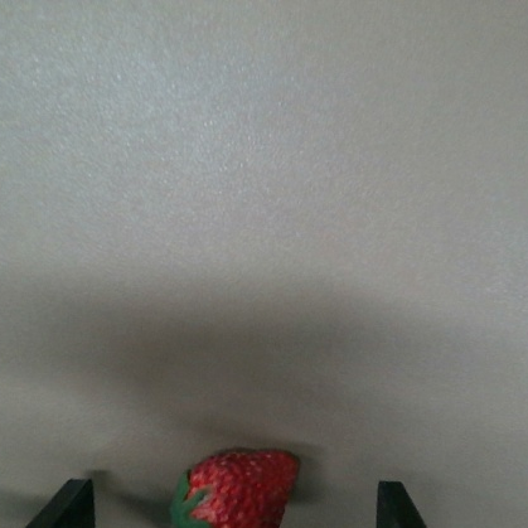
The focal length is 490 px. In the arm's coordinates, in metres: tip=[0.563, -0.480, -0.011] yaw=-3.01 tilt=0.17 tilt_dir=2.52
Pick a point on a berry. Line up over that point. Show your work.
Berry: at (235, 503)
Going straight down, the gripper lands at: (236, 492)
Offset right in the picture ≈ -0.002 m
Offset up in the picture ≈ 0.013 m, after correcting for the viewing angle (in raw pixels, the point is below the landing spot)
Picture right, in the arm's axes = (cos(yaw), sin(yaw)) = (cos(-3.01), sin(-3.01)) = (-0.991, -0.131)
Picture up, in the arm's axes = (-sin(yaw), cos(yaw)) = (0.131, -0.991)
Move = offset right × picture right + offset up × picture up = -0.002 × (-0.991, -0.131) + 0.013 × (0.131, -0.991) = (0.004, -0.013) m
Target = tip + move = (0.563, -0.480) + (0.004, -0.013) = (0.567, -0.493) m
Distance to move = √(0.004² + (-0.013)²) = 0.014 m
Already lined up (within 0.02 m)? 0.014 < 0.02, so yes
